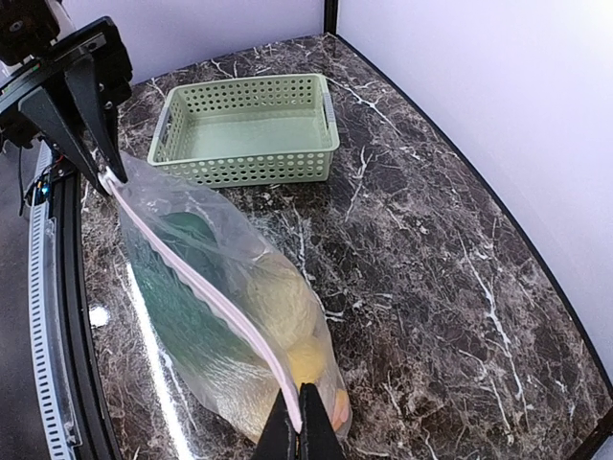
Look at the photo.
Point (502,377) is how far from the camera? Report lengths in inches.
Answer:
14.5 inches.
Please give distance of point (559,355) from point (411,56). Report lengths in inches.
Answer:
25.5 inches.
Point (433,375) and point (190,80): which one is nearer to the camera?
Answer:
Point (433,375).
